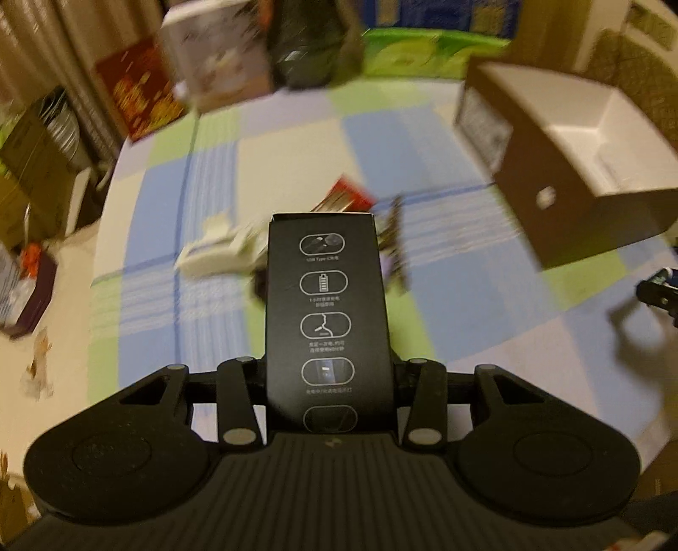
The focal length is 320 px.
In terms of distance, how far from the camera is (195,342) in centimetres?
26.1

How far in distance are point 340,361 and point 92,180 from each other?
54.48 inches

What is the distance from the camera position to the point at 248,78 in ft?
1.331

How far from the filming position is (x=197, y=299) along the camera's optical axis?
0.926 feet

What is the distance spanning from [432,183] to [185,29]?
389 millimetres

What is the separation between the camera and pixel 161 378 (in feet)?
0.277

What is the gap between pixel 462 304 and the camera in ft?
0.866

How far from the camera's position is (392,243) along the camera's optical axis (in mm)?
298

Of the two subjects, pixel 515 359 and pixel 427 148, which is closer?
pixel 515 359

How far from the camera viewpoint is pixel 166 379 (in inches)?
3.32

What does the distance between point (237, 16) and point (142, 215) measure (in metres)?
0.299

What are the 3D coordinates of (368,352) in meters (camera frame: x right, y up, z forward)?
(0.012, -0.027, 0.104)

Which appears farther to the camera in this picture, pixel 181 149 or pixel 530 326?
pixel 181 149

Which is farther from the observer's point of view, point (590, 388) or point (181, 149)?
point (181, 149)

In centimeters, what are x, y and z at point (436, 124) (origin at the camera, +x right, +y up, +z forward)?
(14.4, 20.4, 39.0)

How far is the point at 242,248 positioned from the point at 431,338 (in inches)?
6.86

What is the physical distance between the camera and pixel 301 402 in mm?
97

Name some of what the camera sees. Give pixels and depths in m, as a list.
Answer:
- long black box (324, 314): 0.109 m
- cream hair clip (216, 254): 0.264 m
- red sachet (343, 199): 0.301 m
